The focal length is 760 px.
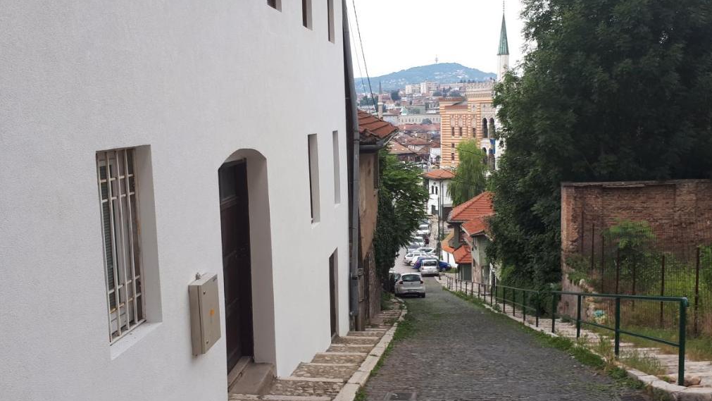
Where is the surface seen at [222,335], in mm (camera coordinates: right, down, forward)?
(-1217, 1231, 6970)

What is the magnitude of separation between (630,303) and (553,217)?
21.3ft

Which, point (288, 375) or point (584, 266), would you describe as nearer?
point (288, 375)

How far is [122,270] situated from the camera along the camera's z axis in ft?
17.0

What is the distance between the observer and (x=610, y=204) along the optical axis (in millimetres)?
19181

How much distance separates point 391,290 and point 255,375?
25.2 metres

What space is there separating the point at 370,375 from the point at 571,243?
11.1m

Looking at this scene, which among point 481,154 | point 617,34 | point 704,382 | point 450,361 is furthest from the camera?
point 481,154

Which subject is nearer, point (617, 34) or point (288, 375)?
point (288, 375)

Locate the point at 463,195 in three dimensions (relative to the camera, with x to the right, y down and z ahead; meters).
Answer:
(9.07, -0.41, 63.80)

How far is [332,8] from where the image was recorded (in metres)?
13.6

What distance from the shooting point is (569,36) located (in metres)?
18.9

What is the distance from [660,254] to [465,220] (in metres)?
24.9

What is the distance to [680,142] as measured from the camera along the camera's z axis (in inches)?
755

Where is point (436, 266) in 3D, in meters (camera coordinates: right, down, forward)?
(6.52, 5.38, 61.56)

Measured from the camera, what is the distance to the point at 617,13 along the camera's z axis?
728 inches

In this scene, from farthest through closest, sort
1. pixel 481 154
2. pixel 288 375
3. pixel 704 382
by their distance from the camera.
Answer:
pixel 481 154, pixel 288 375, pixel 704 382

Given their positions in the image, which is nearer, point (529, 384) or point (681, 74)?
point (529, 384)

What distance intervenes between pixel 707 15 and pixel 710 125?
2.88 metres

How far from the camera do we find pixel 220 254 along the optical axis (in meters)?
6.95

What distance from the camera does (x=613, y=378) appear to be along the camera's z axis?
8.70 metres

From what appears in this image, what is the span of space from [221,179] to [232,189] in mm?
415

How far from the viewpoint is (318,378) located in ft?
29.4
